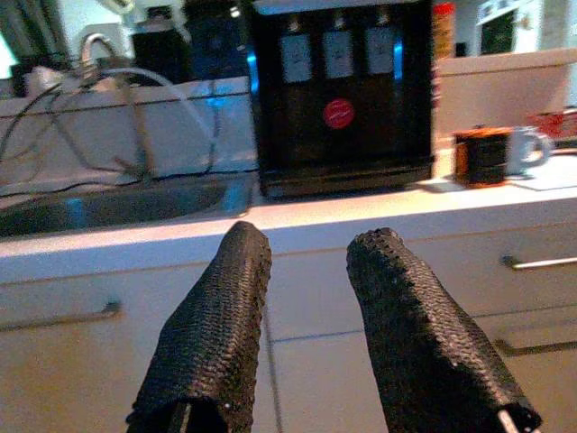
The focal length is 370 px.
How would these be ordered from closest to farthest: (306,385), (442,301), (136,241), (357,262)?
(442,301) → (357,262) → (136,241) → (306,385)

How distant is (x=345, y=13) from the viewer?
509 mm

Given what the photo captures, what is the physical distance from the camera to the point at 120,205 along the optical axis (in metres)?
0.755

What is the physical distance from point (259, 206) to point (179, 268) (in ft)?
0.521

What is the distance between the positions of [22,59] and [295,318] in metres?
0.899

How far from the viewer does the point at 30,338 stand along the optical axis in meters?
0.441

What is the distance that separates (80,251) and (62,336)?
12.1cm

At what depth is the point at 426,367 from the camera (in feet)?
0.201

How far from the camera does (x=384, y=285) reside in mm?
80

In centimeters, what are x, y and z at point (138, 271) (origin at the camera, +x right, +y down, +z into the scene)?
(-18.0, 7.0, 42.6)

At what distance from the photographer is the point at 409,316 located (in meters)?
0.067

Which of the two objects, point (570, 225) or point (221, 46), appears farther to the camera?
point (221, 46)

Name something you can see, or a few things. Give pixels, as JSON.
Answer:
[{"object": "black water dispenser", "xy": [338, 96]}]

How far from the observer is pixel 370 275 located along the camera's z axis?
0.290 ft

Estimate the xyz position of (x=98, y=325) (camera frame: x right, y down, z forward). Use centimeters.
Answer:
(-23.6, 14.0, 44.2)

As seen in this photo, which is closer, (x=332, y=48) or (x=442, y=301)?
(x=442, y=301)

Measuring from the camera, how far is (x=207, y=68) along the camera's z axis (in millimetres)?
892

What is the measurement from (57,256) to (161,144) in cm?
50.5
